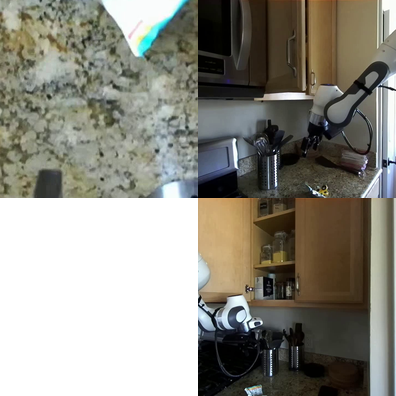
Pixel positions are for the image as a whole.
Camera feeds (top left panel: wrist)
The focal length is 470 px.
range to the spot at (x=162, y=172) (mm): 435
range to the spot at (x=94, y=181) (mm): 448
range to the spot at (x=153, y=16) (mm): 312
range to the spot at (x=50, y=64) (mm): 378
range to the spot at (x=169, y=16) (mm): 299
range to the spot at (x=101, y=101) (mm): 395
